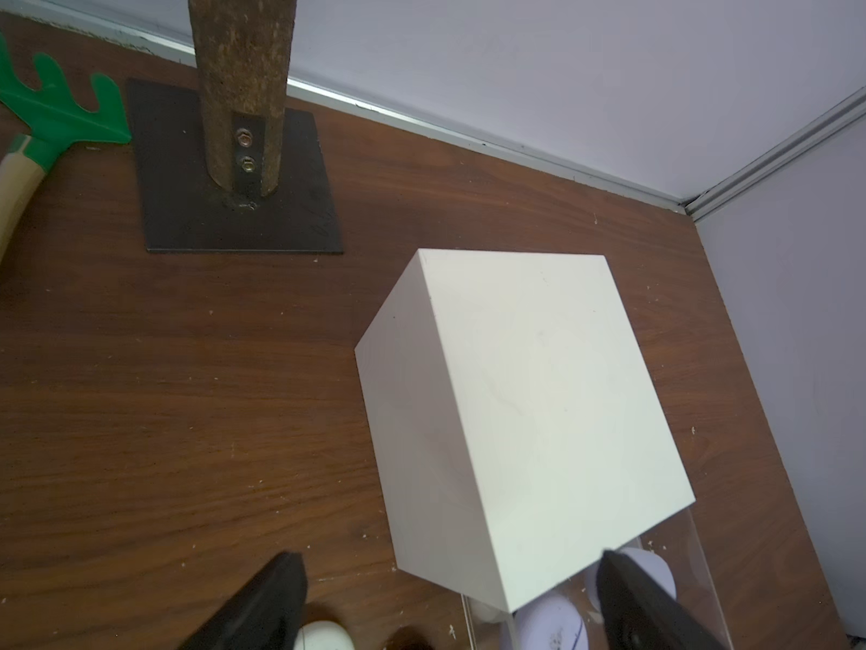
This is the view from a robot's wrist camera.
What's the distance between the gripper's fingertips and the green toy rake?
The green toy rake is 380 mm away.
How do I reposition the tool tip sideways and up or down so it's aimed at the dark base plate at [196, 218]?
Move 195 mm to the left and 44 mm up to align with the dark base plate.
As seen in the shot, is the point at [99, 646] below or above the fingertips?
In the shot, the point at [99, 646] is below the fingertips.
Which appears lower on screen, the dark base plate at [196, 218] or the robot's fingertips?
The robot's fingertips are lower in the photo.
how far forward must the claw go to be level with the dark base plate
Around 233 mm forward.
